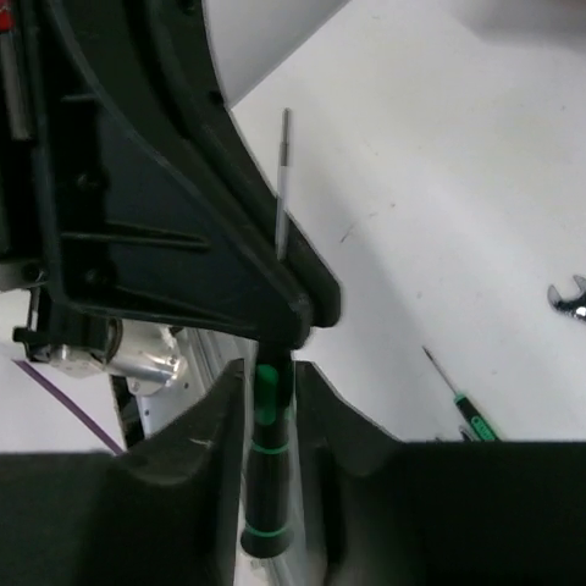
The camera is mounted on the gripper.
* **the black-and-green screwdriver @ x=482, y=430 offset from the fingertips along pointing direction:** 71 millimeters
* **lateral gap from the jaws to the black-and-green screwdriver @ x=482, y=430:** right by 149 millimeters
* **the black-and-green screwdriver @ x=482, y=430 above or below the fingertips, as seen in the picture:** below
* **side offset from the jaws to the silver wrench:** right by 218 millimeters
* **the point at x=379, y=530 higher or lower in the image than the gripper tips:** lower
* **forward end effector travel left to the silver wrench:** 132 millimeters
